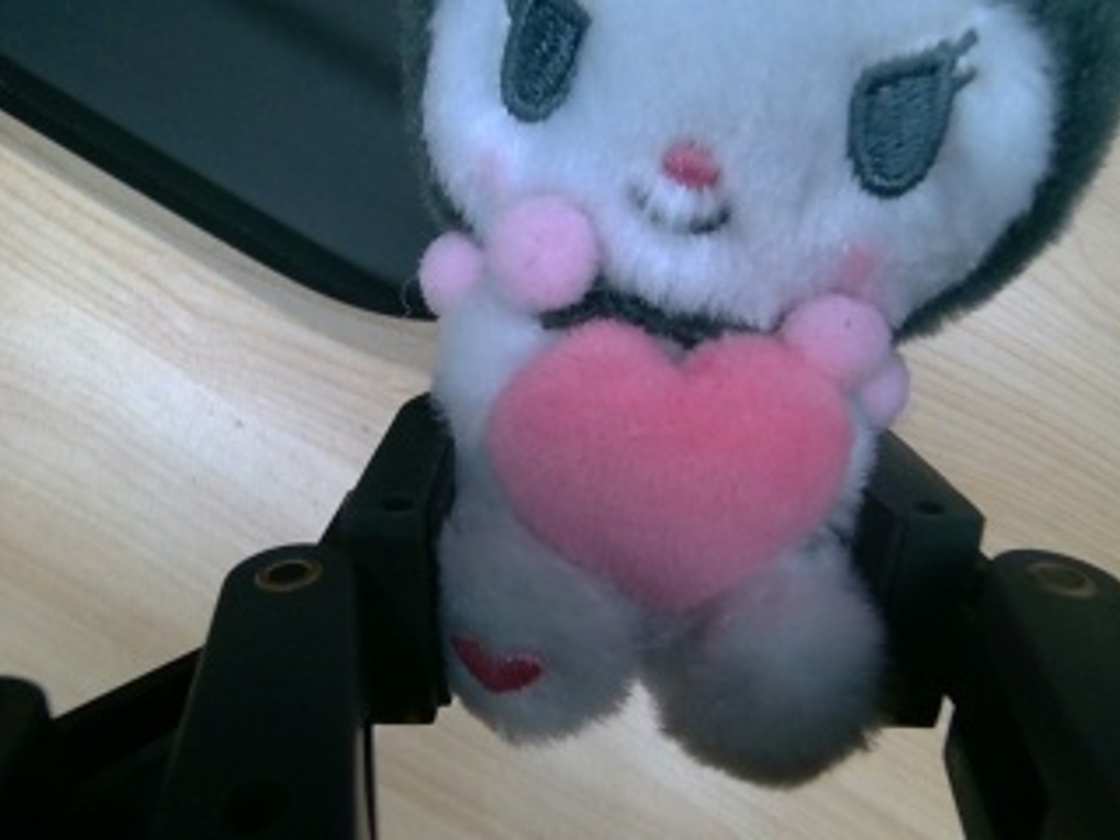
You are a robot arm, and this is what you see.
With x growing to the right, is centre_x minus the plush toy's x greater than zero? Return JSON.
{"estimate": "no"}
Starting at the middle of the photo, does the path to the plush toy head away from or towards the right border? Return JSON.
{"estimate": "towards"}
